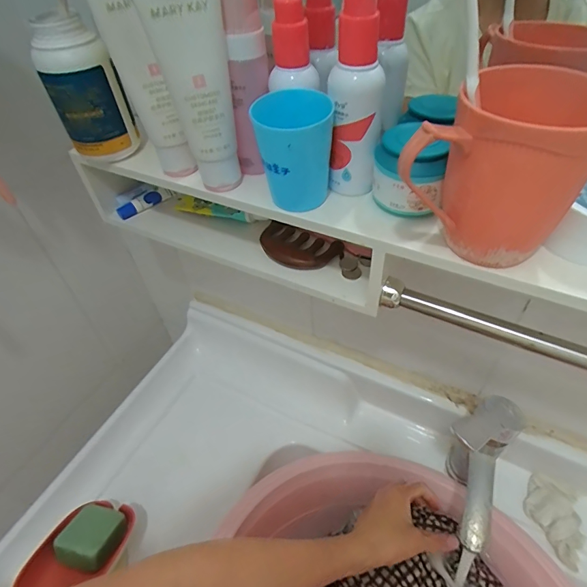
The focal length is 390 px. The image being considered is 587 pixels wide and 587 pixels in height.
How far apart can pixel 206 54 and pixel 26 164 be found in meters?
0.39

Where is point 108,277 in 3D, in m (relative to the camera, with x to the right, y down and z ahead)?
(-0.348, -0.030, 0.753)

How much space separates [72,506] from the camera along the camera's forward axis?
0.57m

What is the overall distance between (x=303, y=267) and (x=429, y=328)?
23.9cm

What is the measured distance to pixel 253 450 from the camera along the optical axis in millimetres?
626

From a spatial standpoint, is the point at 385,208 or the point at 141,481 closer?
the point at 385,208

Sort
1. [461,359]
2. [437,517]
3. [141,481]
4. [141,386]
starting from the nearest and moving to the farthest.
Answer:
[437,517] → [461,359] → [141,481] → [141,386]

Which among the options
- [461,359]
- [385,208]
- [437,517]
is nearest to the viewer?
[385,208]

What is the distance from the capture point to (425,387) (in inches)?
22.07

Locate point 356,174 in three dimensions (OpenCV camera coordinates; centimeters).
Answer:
(5.5, -10.2, 33.1)

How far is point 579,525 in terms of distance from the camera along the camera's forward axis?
50.1 centimetres

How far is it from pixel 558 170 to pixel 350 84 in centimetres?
15.9

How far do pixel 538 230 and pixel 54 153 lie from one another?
0.59m

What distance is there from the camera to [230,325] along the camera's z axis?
699 mm

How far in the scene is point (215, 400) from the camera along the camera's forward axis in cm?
66.6

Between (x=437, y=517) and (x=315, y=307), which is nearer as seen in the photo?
(x=437, y=517)

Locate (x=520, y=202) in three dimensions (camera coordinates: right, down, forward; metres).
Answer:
(0.132, -0.053, 0.222)

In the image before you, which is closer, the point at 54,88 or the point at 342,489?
the point at 54,88

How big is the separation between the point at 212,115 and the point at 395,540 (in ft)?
1.48

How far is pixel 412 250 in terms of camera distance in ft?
0.98

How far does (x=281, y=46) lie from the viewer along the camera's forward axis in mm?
300

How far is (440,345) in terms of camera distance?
54.6cm

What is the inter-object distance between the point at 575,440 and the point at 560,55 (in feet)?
1.49
